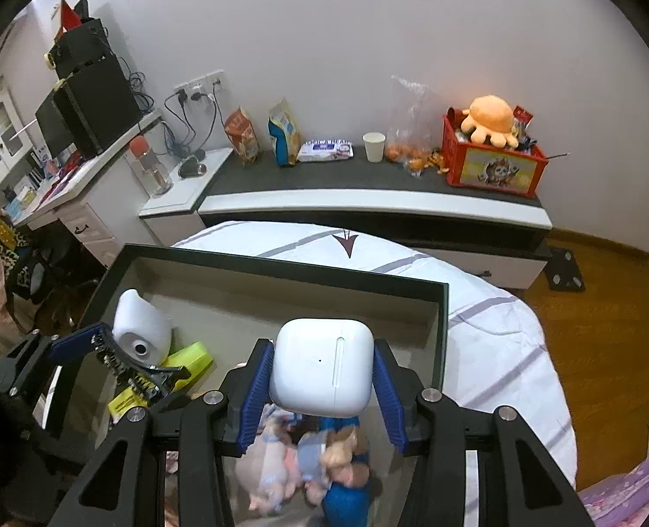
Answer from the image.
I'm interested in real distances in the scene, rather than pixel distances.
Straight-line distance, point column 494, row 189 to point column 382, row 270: 0.747 m.
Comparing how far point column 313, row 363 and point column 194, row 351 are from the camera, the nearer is point column 313, row 363.
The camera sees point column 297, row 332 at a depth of 0.108 m.
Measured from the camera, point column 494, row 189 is 0.719 m away.
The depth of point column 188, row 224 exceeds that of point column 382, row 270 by 0.664 m.
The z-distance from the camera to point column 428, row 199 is 0.729 m.
